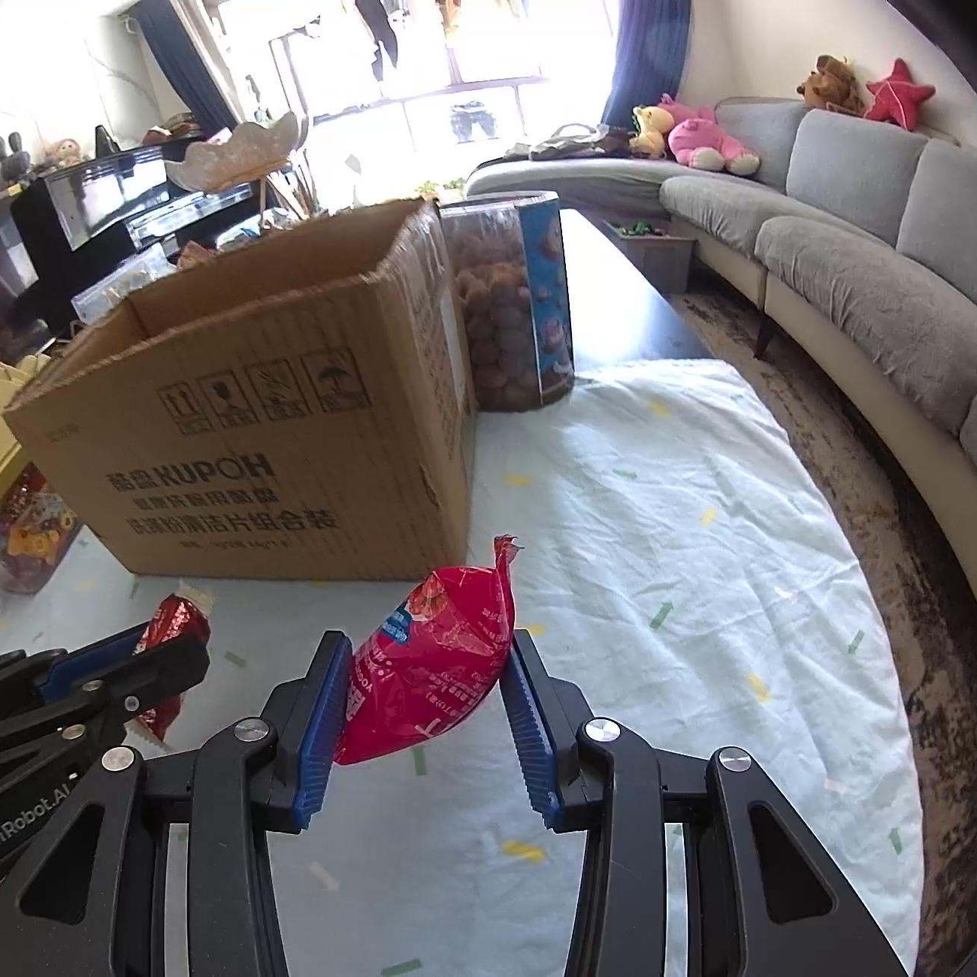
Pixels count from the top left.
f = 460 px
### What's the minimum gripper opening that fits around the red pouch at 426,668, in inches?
1.2 in

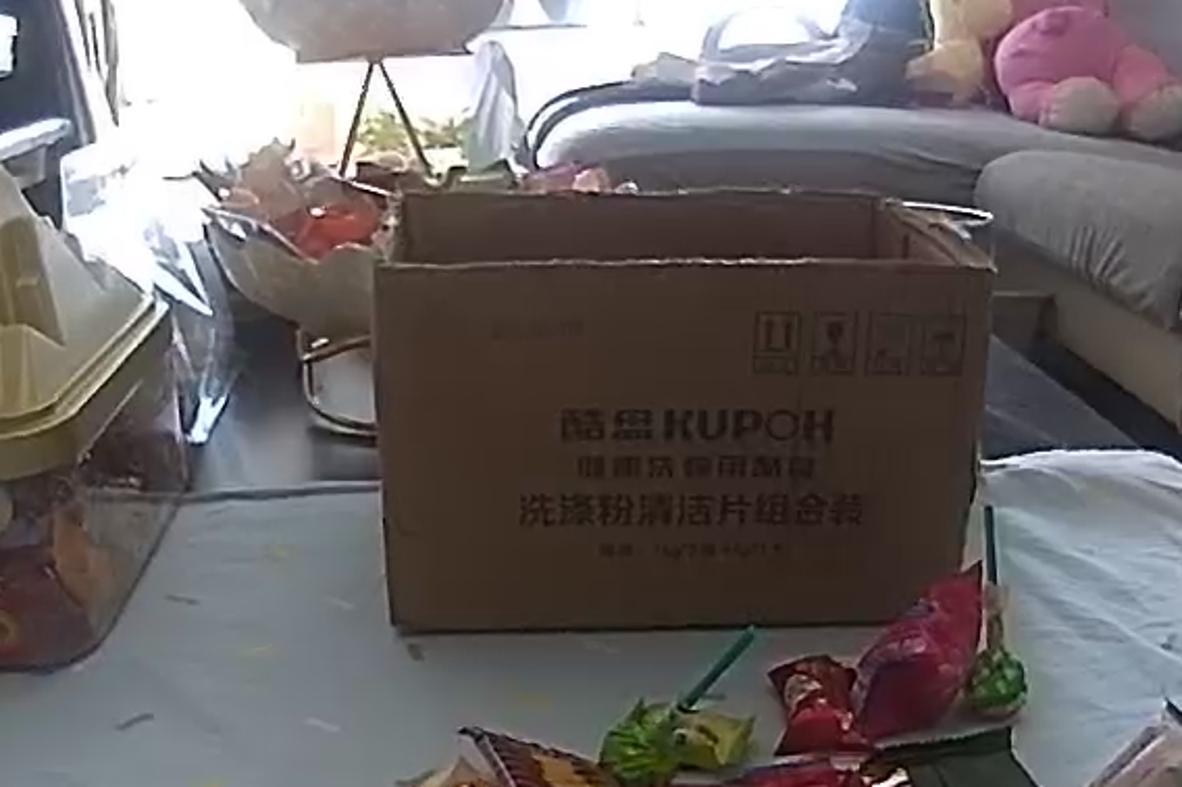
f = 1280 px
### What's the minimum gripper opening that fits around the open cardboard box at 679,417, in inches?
9.1 in

